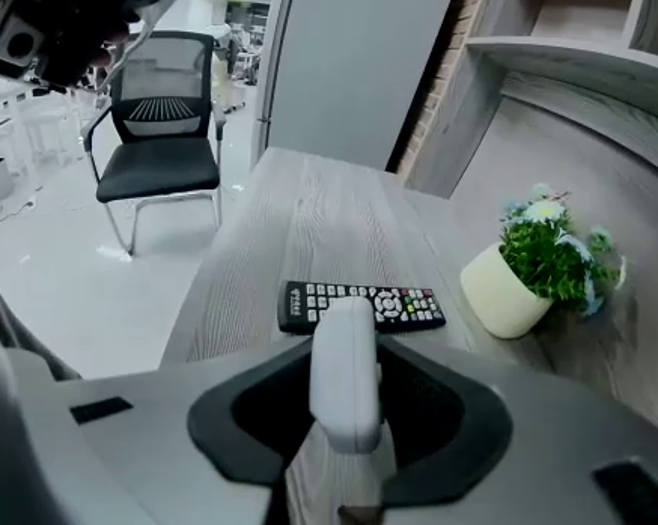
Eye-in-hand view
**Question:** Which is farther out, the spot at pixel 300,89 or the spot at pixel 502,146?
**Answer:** The spot at pixel 300,89.

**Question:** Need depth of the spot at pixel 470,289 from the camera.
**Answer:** 28.3 centimetres.

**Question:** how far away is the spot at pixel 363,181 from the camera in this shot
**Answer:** 46.4 centimetres.

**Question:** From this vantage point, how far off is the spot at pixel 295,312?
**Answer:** 20.5 centimetres.

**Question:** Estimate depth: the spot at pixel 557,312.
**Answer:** 23.3 centimetres.

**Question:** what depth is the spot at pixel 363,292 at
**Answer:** 23.9 centimetres.

